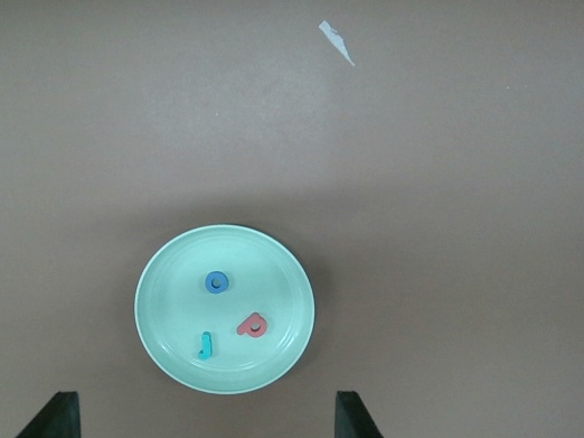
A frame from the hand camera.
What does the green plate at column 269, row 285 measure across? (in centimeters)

19.5 cm.

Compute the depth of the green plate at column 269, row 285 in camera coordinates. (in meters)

0.485 m.

